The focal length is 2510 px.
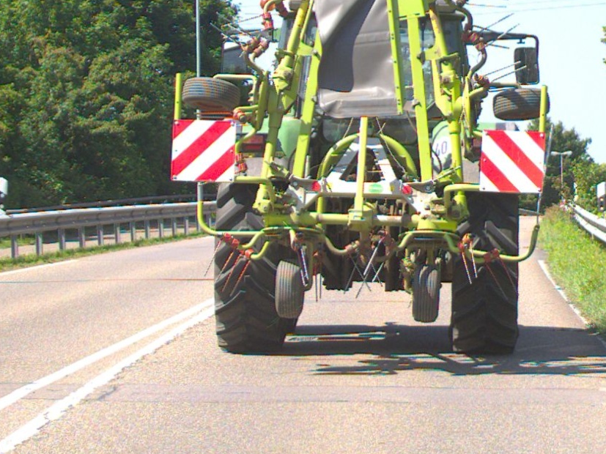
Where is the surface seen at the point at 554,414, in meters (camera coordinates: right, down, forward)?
(1.46, 1.08, 14.53)

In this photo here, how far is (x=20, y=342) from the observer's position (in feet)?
66.3

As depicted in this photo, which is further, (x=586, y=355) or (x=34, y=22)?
(x=34, y=22)

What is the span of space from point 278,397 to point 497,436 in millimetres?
2402

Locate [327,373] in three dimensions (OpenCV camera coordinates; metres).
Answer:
(0.17, 1.00, 17.26)

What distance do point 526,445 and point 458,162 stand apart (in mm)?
5461

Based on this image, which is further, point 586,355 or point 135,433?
point 586,355

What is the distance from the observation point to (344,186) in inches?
671

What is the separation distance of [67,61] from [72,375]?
54915 mm

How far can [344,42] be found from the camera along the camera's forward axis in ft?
53.7

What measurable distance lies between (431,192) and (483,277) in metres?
1.29

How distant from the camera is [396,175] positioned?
17.3 m

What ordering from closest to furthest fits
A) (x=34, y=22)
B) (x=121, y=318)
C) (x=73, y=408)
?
1. (x=73, y=408)
2. (x=121, y=318)
3. (x=34, y=22)

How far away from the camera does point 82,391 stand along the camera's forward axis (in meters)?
15.7

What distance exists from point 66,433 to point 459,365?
17.0ft

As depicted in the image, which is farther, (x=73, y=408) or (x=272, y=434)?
(x=73, y=408)

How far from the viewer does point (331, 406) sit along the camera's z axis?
1498cm

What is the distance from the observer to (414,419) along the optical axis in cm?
1431

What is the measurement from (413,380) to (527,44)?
2.53 meters

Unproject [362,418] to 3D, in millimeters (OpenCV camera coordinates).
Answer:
(336, 1079, 14254)

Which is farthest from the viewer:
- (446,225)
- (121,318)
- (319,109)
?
(121,318)

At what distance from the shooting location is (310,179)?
1702cm

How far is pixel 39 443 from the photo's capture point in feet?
43.1
